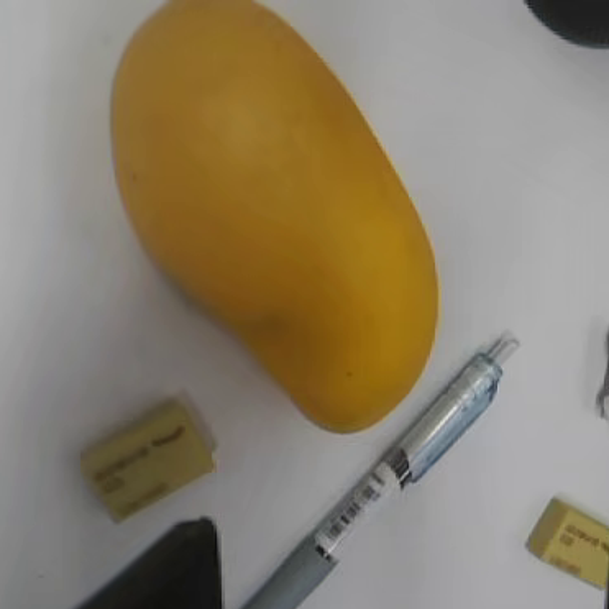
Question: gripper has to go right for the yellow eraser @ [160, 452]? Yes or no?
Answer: no

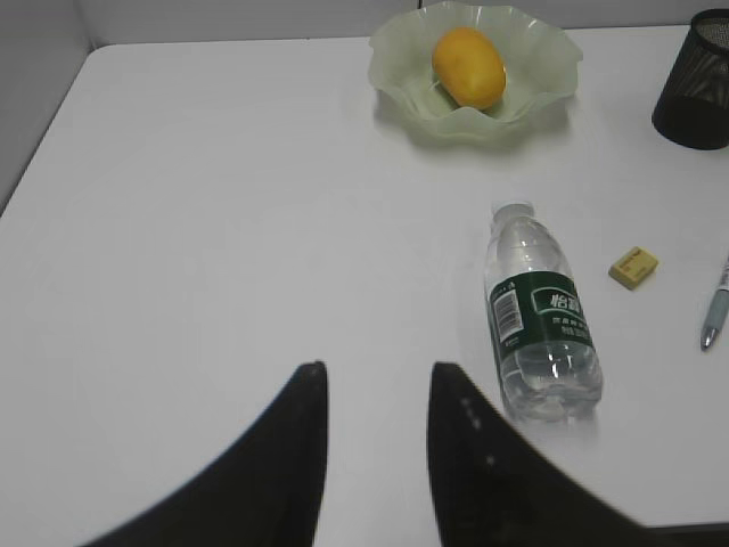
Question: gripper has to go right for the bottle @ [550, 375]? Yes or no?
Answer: yes

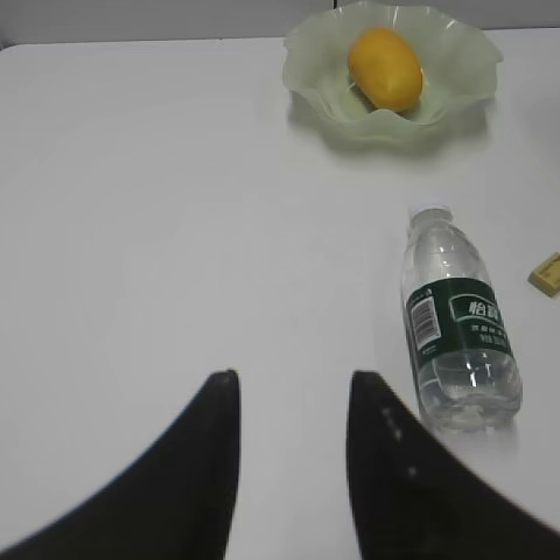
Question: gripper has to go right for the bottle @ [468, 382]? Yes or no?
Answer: yes

